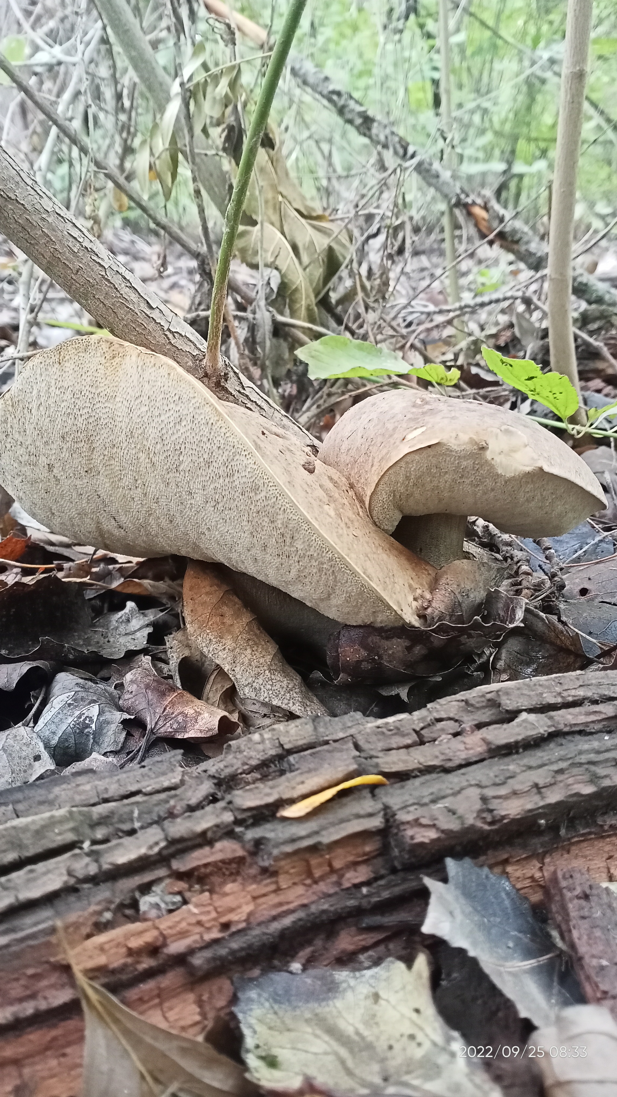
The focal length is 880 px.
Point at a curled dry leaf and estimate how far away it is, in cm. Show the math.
Pixel: (501, 938)
Endpoints: (426, 876), (564, 1006)
Apparent size = sqrt((564 - 426)**2 + (1006 - 876)**2) = 190 px
Actual size ~ 4.5 cm
Depth = focal length * actual size / apparent size = 880 * 4.5 / 190 = 20.8 cm
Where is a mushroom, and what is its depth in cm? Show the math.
Pixel: (458, 471)
Endpoints: (322, 446), (605, 501)
Apparent size = sqrt((605 - 322)**2 + (501 - 446)**2) = 288 px
Actual size ~ 10.0 cm
Depth = focal length * actual size / apparent size = 880 * 10.0 / 288 = 30.6 cm
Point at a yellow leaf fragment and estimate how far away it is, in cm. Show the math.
Pixel: (325, 797)
Endpoints: (278, 816), (379, 775)
Apparent size = sqrt((379 - 278)**2 + (816 - 775)**2) = 109 px
Actual size ~ 2.8 cm
Depth = focal length * actual size / apparent size = 880 * 2.8 / 109 = 22.6 cm
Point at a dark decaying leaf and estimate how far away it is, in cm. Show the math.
Pixel: (417, 645)
Endpoints: (330, 667), (523, 614)
Apparent size = sqrt((523 - 330)**2 + (667 - 614)**2) = 200 px
Actual size ~ 7.2 cm
Depth = focal length * actual size / apparent size = 880 * 7.2 / 200 = 31.7 cm
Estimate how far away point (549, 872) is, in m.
0.231
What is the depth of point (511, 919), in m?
0.215
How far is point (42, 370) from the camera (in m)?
0.288
